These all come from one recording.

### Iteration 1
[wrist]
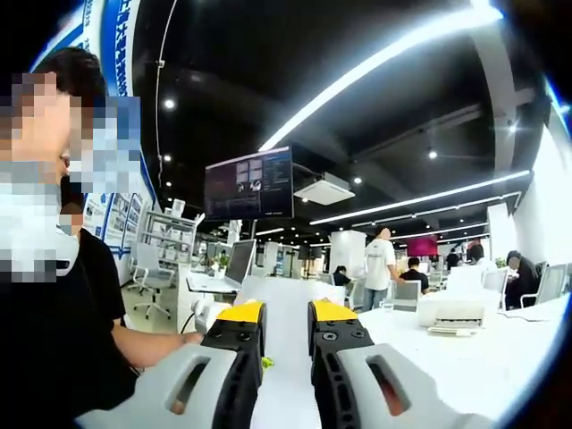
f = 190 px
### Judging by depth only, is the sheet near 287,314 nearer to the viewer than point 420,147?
Yes

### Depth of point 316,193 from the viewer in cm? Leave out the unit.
359

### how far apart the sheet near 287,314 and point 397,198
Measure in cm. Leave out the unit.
453

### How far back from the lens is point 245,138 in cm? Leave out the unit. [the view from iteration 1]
275


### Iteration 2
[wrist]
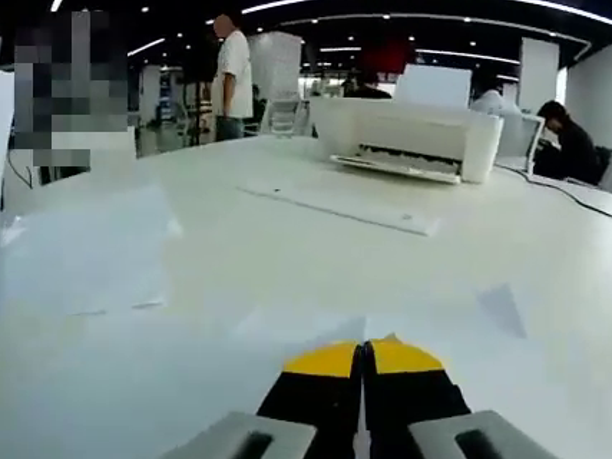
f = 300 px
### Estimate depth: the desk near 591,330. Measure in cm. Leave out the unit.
14

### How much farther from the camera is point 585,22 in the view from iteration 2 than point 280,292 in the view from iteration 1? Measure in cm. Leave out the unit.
176

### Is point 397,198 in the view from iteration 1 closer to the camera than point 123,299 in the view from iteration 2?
No


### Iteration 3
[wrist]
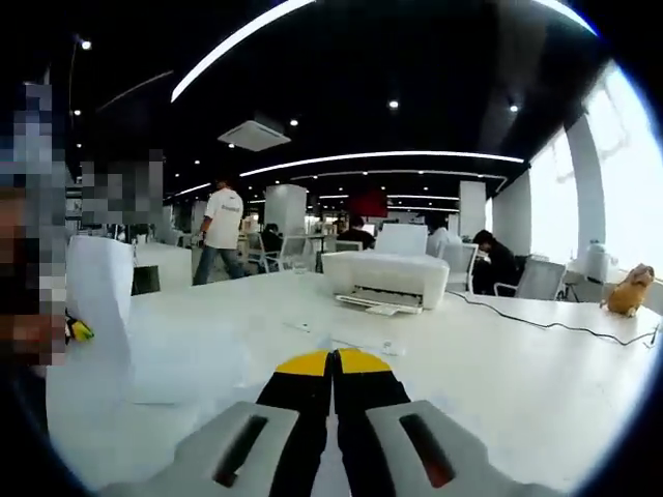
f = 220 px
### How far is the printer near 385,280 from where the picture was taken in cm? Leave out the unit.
69

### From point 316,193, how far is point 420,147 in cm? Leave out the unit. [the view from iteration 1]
212

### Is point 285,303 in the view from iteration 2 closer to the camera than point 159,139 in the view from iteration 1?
Yes


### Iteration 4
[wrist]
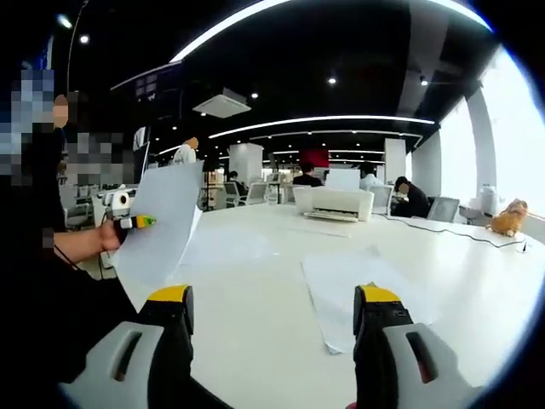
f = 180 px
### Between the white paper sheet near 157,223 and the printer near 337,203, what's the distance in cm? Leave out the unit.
78

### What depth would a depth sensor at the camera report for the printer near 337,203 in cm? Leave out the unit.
86

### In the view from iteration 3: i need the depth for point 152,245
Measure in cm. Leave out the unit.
202


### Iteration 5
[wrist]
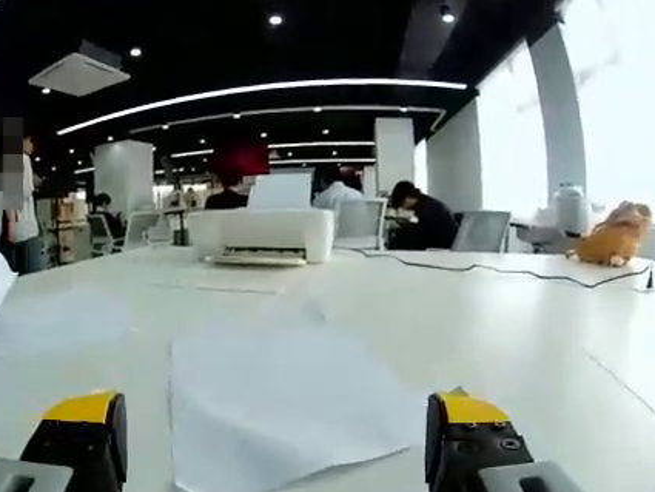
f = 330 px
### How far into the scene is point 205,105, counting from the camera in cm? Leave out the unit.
462

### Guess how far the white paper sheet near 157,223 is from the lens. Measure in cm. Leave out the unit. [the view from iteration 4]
35

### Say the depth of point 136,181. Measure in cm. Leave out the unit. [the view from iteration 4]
75

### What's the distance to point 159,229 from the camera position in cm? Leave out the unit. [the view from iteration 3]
295

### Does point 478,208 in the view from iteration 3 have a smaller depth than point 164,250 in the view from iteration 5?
No

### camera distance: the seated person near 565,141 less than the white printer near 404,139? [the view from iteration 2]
No

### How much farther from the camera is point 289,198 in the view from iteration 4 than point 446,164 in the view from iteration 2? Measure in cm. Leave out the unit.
221

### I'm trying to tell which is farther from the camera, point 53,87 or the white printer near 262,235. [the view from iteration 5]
point 53,87

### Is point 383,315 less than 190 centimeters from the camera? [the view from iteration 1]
Yes

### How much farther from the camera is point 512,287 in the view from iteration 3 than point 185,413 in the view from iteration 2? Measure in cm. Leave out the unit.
150

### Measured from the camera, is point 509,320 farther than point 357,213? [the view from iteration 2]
No

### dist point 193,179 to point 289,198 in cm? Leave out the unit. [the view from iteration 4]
246

